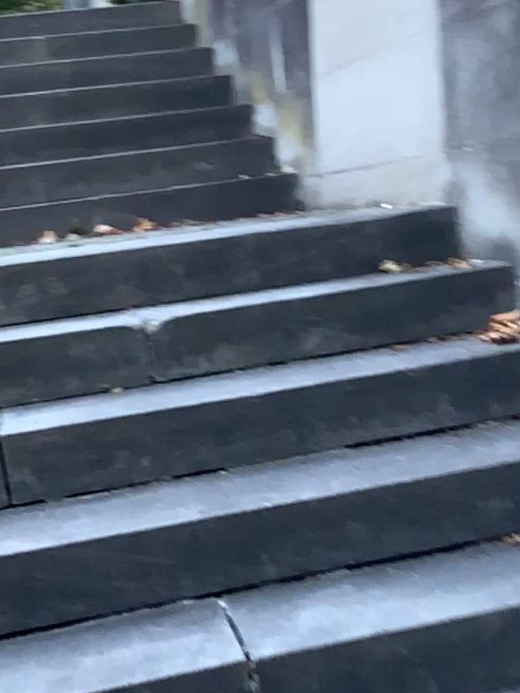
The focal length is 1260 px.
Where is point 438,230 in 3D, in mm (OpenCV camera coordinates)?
(449, -290, 3166)

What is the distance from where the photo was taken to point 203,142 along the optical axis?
505 centimetres

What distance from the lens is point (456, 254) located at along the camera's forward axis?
3.11 metres

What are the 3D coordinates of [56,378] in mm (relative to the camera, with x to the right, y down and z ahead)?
(-437, 70, 2745)

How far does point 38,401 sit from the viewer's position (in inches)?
105

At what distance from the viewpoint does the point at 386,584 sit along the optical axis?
2.14 metres

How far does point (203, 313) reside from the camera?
289cm

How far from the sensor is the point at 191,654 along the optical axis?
6.35 ft

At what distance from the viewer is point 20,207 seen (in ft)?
14.9

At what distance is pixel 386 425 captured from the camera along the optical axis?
256 centimetres

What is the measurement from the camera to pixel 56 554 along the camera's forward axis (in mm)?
2160

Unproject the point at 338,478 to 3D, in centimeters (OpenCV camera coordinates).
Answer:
(14, 24, 231)
